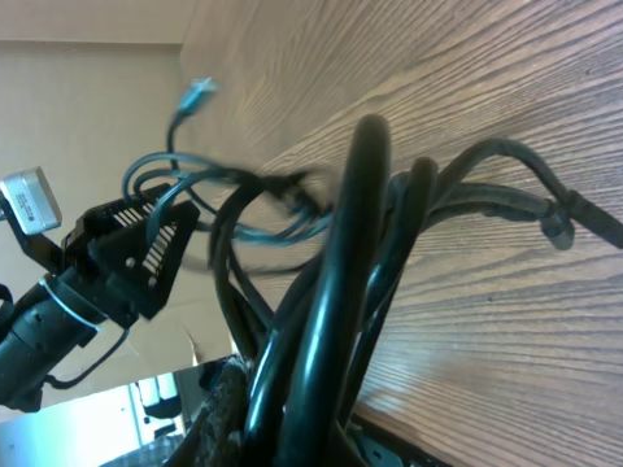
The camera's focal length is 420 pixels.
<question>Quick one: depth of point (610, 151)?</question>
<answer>9.7 in.</answer>
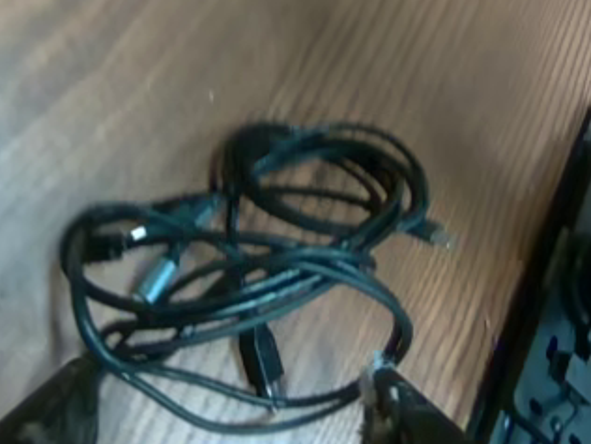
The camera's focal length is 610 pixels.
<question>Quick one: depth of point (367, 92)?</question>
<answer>14.2 in.</answer>
